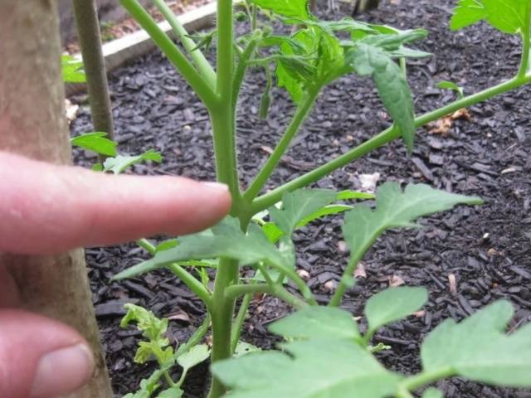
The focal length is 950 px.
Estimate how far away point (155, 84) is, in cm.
84.4
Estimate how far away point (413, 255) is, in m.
0.61
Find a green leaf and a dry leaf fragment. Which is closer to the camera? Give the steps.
Green leaf: at (217, 248), depth ≈ 34.6 cm
Dry leaf fragment: at (448, 122), depth ≈ 75.7 cm
Depths: 34.6 < 75.7
Closer: green leaf
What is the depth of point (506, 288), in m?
0.58
